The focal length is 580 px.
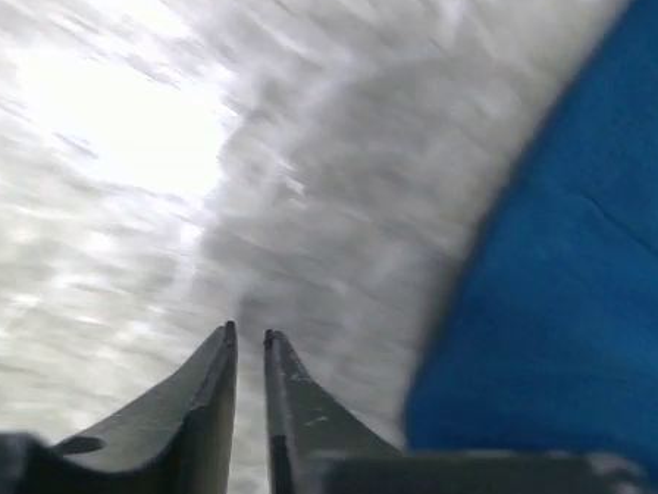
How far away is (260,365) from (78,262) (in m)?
0.06

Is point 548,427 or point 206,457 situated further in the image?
point 548,427

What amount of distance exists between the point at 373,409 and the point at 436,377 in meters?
0.02

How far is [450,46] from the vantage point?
13.3cm

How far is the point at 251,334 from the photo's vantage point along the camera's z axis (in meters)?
0.16

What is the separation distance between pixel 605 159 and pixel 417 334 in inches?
2.48

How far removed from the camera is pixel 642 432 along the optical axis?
0.17m

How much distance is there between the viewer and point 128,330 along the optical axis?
0.519ft

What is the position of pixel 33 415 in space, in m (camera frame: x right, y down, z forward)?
(-0.092, 0.053, 0.169)

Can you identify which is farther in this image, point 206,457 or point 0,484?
point 206,457

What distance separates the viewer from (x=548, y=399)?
0.17 m

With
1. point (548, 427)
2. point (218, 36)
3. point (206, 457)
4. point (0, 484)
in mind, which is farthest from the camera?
point (548, 427)

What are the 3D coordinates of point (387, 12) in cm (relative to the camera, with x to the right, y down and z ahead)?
(1.2, -5.1, 13.0)

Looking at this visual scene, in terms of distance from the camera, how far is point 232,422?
0.524 ft

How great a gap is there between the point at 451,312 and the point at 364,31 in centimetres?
7.4

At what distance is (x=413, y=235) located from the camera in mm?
150

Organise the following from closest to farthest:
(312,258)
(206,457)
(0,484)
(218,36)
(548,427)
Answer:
1. (0,484)
2. (206,457)
3. (218,36)
4. (312,258)
5. (548,427)

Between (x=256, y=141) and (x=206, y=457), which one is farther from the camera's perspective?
(x=256, y=141)

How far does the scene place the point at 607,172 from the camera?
0.467 feet

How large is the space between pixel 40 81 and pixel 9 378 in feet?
0.29

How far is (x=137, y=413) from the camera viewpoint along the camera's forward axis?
0.09 meters

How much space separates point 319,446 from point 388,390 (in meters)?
0.10

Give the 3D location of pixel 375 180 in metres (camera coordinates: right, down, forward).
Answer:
(0.011, -0.016, 0.144)
